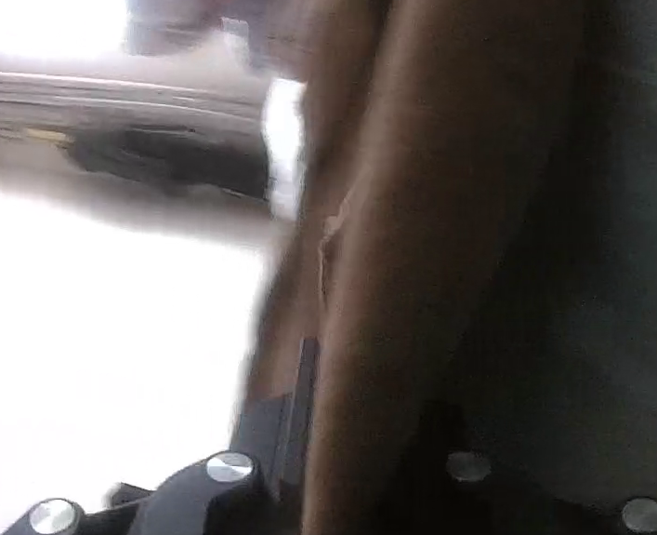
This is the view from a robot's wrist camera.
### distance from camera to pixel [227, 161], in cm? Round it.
About 250cm.

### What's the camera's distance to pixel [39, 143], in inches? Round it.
About 98in.

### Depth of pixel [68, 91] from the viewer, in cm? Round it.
About 240cm.

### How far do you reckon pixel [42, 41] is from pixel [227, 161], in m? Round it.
About 1.08m.

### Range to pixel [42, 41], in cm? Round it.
About 229cm.

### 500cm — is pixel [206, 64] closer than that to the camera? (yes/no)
Yes.

